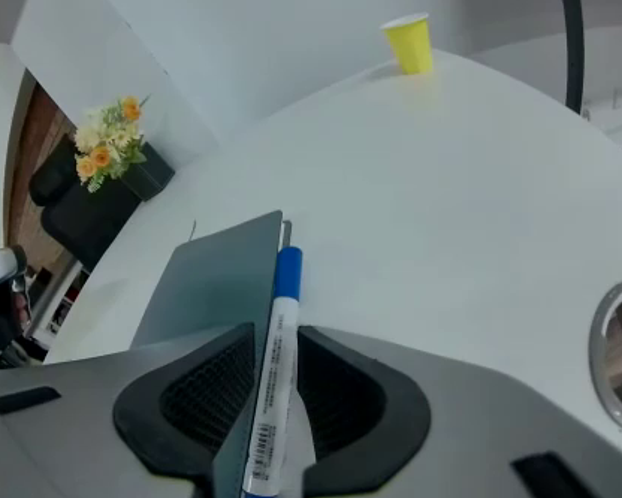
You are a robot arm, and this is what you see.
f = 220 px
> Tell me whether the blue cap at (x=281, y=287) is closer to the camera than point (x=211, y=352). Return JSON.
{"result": false}
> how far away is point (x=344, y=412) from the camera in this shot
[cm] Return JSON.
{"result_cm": 7.9}
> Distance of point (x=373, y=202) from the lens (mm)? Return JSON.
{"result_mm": 167}
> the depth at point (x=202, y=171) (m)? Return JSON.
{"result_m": 0.414}
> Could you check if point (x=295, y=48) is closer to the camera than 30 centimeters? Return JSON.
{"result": false}
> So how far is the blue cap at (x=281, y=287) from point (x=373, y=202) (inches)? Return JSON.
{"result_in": 3.6}
